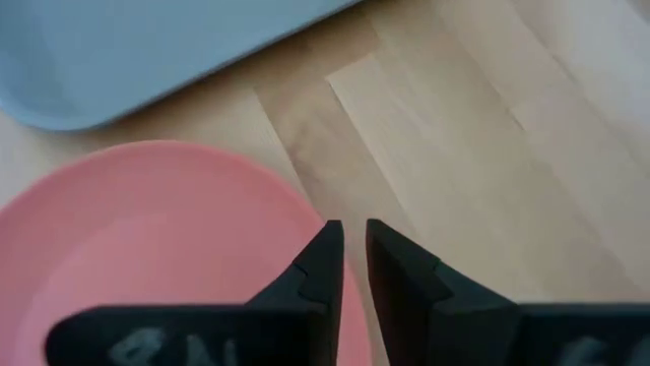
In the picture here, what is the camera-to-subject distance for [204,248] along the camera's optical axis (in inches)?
8.71

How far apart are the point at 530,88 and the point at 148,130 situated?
0.884 feet

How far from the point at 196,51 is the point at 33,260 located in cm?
18.0

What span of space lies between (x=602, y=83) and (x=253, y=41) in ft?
0.80

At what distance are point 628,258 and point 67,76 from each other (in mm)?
399

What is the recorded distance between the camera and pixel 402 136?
225 mm

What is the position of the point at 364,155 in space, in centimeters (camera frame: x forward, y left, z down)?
(22.1, -2.7, -1.9)

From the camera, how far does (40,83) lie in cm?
23.8

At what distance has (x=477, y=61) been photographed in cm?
23.7

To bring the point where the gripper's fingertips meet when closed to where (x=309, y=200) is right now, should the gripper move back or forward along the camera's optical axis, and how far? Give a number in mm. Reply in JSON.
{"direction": "forward", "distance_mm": 108}

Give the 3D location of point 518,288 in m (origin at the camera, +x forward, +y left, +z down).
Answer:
(0.199, -0.119, 0.064)

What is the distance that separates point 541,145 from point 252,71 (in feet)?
0.68

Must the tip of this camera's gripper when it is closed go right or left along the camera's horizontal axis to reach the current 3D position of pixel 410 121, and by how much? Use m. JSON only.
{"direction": "right", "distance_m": 0.050}

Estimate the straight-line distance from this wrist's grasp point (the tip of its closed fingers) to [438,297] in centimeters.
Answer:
4.9

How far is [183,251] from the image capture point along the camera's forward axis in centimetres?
22.2

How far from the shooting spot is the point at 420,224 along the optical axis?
0.21 m

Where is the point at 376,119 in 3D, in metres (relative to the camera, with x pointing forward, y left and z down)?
(0.227, -0.036, -0.044)

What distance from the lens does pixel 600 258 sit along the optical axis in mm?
201

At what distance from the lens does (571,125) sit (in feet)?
0.73

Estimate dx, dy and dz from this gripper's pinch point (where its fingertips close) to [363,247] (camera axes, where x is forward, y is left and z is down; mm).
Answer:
(98, -14, 22)

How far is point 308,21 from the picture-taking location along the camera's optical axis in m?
0.23

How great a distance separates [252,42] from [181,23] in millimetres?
63
